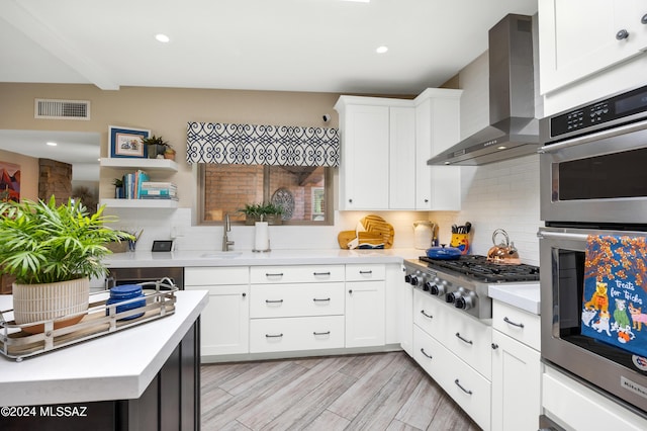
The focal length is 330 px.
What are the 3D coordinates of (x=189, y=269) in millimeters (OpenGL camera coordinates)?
(-1116, -451, -2709)

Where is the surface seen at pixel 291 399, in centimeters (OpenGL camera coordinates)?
(-22, -128, -227)

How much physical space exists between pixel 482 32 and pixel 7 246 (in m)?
3.01

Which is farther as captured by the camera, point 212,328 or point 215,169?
point 215,169

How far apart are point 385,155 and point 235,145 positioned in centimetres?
154

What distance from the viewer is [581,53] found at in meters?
1.20

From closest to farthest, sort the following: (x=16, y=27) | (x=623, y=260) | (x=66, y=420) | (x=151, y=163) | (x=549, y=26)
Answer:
(x=66, y=420) < (x=623, y=260) < (x=549, y=26) < (x=16, y=27) < (x=151, y=163)

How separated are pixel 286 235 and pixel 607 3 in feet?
9.64

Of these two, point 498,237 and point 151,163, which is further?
point 151,163

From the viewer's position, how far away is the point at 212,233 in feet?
11.3

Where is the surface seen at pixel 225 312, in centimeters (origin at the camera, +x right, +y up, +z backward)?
(-82, -82, -275)

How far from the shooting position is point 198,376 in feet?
4.87

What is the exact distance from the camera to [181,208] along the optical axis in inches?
135

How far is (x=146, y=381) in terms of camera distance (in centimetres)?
77

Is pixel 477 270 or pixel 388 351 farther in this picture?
pixel 388 351

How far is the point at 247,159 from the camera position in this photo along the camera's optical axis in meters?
3.34

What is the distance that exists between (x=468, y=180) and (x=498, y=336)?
1.73 m

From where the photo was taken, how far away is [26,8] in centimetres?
216

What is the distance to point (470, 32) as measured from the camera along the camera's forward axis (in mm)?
2486

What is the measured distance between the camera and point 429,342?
245 cm

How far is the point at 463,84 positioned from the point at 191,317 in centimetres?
312

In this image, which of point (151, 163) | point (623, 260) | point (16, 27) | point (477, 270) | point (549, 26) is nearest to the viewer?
point (623, 260)

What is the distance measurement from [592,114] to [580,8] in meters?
0.42
